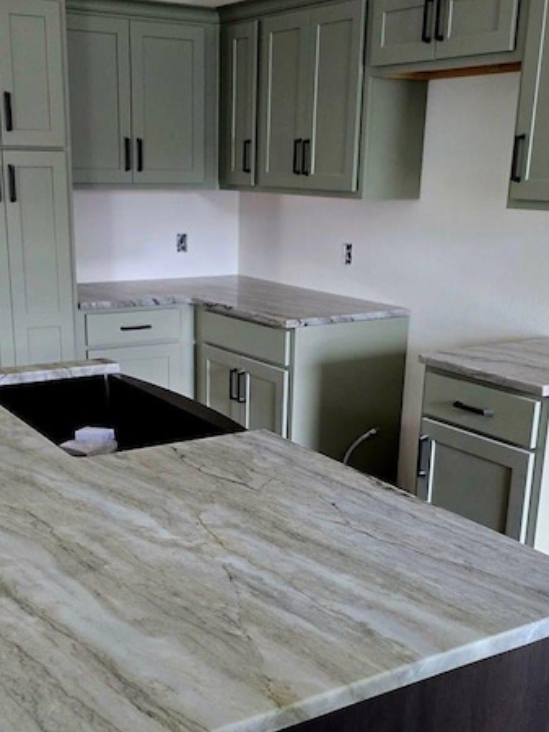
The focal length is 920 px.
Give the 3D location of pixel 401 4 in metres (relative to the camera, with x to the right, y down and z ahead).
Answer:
(0.46, -1.30, 3.51)

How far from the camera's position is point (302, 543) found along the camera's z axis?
148 cm

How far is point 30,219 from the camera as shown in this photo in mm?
3929

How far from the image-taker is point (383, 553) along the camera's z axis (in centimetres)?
145

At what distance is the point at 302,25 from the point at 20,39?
1.16m

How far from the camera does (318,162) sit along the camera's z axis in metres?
4.02

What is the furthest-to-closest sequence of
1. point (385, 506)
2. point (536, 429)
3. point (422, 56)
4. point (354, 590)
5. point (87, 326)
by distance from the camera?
1. point (87, 326)
2. point (422, 56)
3. point (536, 429)
4. point (385, 506)
5. point (354, 590)

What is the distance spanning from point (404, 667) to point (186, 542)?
48cm

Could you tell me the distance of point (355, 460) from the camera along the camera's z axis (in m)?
4.01

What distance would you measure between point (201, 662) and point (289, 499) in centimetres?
62

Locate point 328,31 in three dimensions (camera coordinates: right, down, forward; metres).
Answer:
(0.21, -1.34, 3.90)

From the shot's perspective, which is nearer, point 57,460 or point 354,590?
point 354,590

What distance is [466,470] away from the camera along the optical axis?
120 inches

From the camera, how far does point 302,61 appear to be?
160 inches

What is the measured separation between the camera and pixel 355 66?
12.4ft

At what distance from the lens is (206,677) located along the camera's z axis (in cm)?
106

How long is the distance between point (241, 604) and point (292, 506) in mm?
410

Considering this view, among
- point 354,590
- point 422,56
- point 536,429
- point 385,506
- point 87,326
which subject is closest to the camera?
point 354,590

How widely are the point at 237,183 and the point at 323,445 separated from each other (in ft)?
4.69

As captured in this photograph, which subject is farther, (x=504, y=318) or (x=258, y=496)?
(x=504, y=318)

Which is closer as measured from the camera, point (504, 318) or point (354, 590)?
point (354, 590)

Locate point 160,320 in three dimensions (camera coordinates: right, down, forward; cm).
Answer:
(-53, -21, 428)

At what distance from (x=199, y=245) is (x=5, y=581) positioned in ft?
12.7
